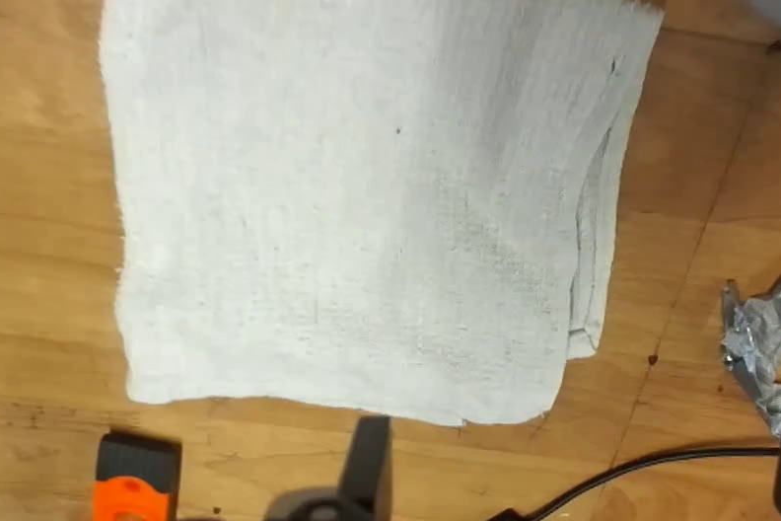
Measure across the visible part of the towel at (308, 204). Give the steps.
Physical size ≈ 21.8 cm
Endpoints: (119, 204), (615, 204)
Size in pixels = 615 − 119 = 496 px
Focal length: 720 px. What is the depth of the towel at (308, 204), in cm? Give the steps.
Distance = focal length × physical size ÷ size in pixels = 720 × 21.8 ÷ 496 = 31.6 cm
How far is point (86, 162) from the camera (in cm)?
31.3
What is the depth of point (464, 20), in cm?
27.8
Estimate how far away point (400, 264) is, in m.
0.340
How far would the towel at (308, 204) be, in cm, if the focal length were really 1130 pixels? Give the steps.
Distance = focal length × physical size ÷ size in pixels = 1130 × 21.8 ÷ 496 = 49.7 cm
